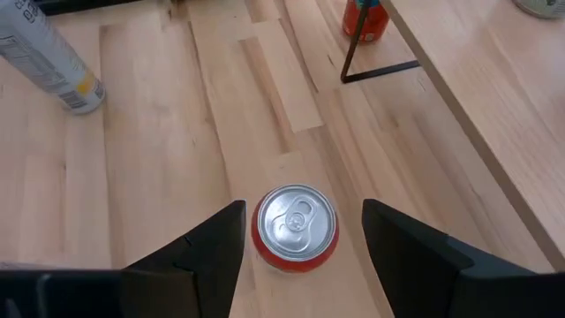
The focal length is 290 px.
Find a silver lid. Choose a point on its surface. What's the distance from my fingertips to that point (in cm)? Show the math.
Where the fingertips would meet: at (308, 210), depth ≈ 10.9 cm
Silver lid: at (297, 213), depth ≈ 20.0 cm
Ahead = object depth - fingertip depth = 20.0 - 10.9 = 9.1 cm
Right of the fingertips ≈ 0.1 cm
Down from the fingertips ≈ 1.8 cm
Straight-line distance = sqrt(ahead^2 + right^2 + down^2) = sqrt(9.1^2 + 0.1^2 + 1.8^2) = 9.3 cm
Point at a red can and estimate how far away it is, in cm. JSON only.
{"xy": [375, 23], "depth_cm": 40.2}
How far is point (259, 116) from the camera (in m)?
0.38
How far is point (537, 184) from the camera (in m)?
0.19
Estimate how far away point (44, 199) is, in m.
0.33
